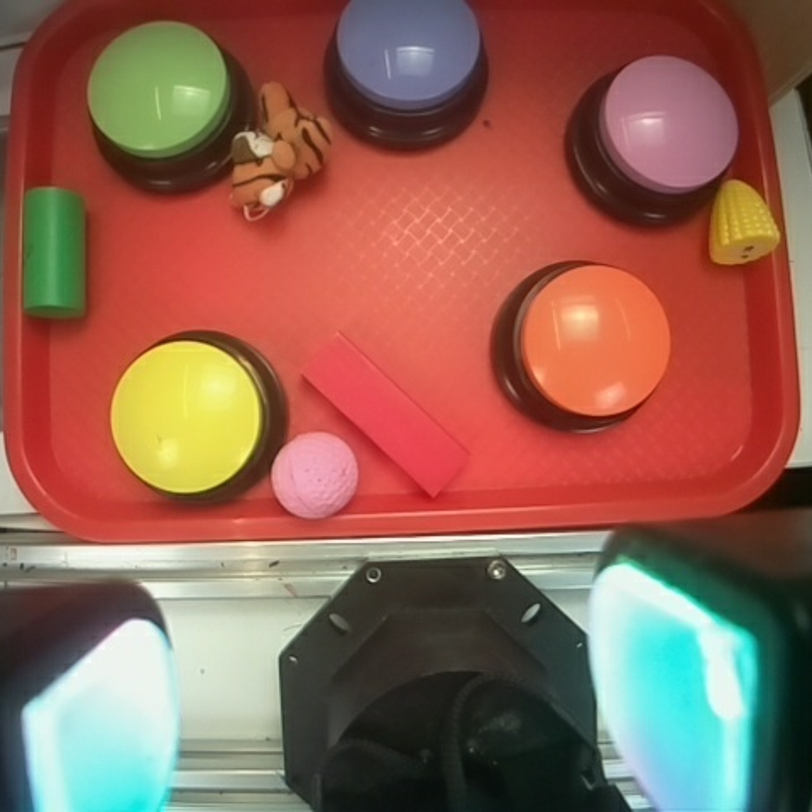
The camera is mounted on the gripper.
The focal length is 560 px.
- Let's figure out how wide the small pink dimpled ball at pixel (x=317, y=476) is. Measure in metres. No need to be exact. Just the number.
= 0.04
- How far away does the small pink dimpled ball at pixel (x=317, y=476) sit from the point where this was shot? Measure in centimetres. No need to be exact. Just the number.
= 26
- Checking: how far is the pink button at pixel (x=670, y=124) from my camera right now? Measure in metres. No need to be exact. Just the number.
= 0.26
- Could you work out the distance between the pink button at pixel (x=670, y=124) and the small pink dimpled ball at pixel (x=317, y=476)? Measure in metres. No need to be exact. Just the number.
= 0.24
